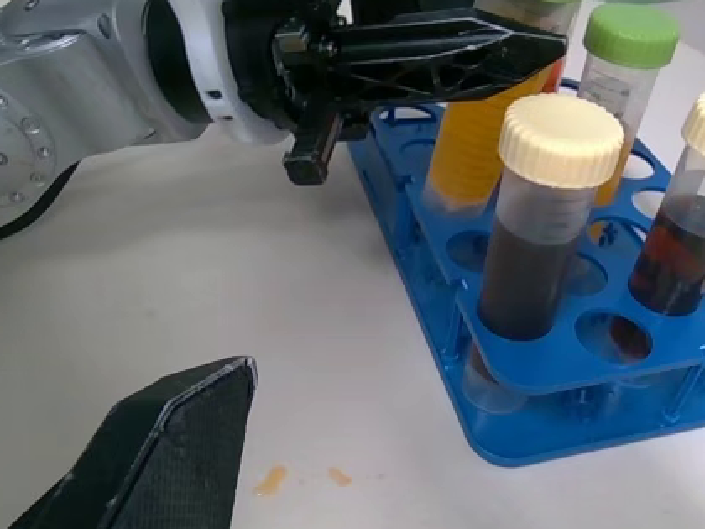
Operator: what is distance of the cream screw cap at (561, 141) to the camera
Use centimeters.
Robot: 17.9 cm
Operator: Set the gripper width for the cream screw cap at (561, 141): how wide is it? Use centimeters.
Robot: 3.3 cm
